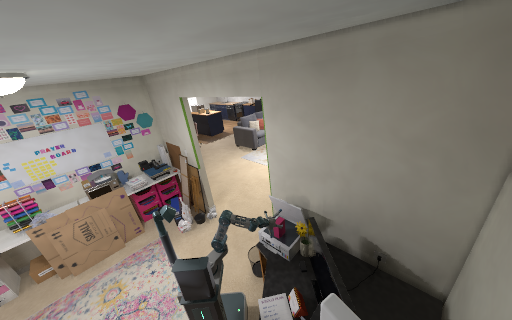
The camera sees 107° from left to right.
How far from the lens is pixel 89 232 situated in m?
2.740

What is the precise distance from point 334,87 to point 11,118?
3.819 m

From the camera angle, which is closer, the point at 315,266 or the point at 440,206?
the point at 440,206

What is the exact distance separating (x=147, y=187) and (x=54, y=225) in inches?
48.72

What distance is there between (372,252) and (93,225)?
11.497ft

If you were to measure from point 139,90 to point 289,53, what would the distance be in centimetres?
308.7

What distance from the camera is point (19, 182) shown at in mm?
2599

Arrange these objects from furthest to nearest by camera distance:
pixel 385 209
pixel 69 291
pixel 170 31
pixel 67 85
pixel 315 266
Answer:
pixel 67 85 > pixel 69 291 > pixel 315 266 > pixel 385 209 > pixel 170 31

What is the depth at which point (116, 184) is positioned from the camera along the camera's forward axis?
10.080 ft

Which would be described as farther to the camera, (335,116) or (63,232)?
(63,232)

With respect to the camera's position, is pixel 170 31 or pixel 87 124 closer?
pixel 170 31

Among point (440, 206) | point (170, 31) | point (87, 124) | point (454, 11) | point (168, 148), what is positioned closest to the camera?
point (170, 31)

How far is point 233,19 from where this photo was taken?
64.4 cm

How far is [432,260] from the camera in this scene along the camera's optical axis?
4.096ft

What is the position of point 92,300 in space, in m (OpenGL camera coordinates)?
(-1.974, -1.697, -2.318)

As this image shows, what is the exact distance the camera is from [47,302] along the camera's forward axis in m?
2.365

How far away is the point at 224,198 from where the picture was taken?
3936 millimetres

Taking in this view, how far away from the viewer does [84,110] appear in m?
2.926

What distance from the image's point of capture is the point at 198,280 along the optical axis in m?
1.208

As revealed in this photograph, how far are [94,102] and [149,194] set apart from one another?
1704mm

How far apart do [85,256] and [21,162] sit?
152.7 cm

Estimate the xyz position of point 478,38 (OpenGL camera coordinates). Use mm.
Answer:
(925, 505, -798)

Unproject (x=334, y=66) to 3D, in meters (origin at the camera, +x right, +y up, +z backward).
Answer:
(0.495, 0.590, -1.211)
